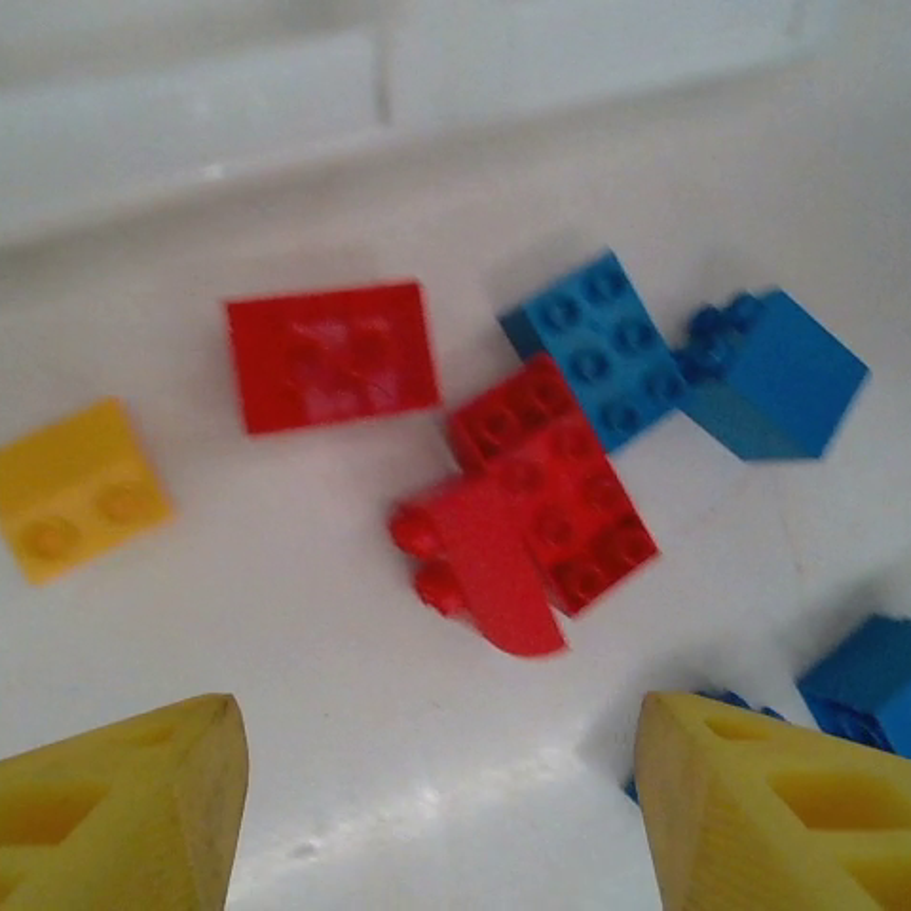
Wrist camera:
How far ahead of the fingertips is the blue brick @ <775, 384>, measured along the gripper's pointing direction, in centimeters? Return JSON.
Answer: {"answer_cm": 11.9}
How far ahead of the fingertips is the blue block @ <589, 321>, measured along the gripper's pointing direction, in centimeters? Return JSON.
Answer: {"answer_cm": 12.5}
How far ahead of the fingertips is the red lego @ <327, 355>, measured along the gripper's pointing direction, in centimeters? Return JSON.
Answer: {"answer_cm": 10.0}
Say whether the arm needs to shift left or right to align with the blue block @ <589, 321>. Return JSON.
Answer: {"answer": "right"}
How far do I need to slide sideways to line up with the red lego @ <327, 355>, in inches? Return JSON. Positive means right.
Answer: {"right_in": -1.0}
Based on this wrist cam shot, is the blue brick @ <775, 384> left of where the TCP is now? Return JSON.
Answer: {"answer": false}
